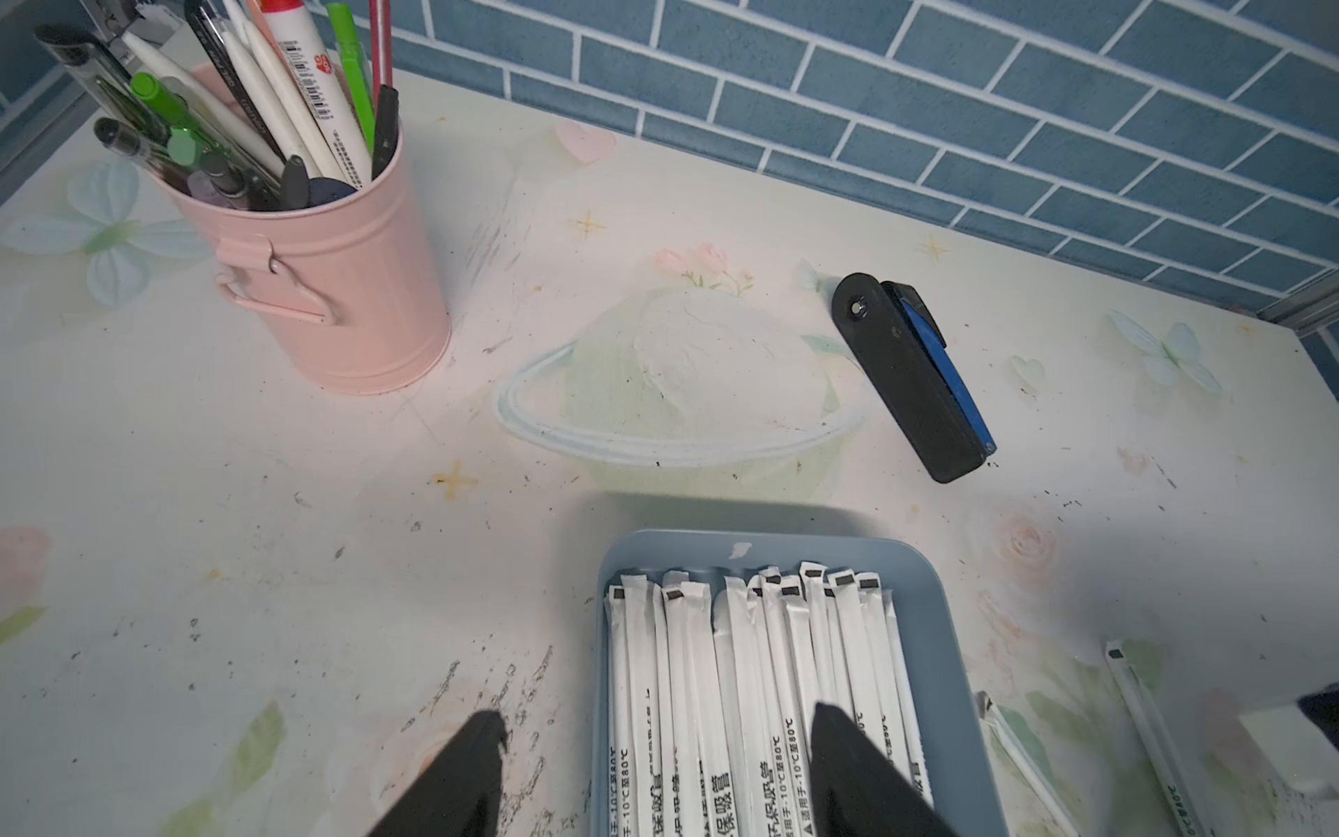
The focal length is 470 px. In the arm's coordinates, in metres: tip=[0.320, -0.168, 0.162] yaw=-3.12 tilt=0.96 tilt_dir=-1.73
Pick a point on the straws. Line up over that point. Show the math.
Straws: pixel (731, 689)
Spot straight below the gripper: (579, 706)
Error right in the picture ≈ 0.074 m
Error up in the picture ≈ 0.006 m
Picture right, in the arm's axes = (cos(yaw), sin(yaw)) = (cos(-3.12), sin(-3.12)) = (-1.000, -0.022)
Picture up, in the arm's axes = (-sin(yaw), cos(yaw)) = (0.022, -1.000)
Move = error right × picture right + error up × picture up = 0.074 × (-1.000, -0.022) + 0.006 × (0.022, -1.000) = (-0.074, -0.008) m
Goal = tip + move = (0.320, -0.168) + (-0.074, -0.008) = (0.246, -0.176) m
Distance to move = √((-0.074)² + (-0.008)²) = 0.074 m
Lined up already (within 0.02 m)? 0.074 ≥ 0.02, so no
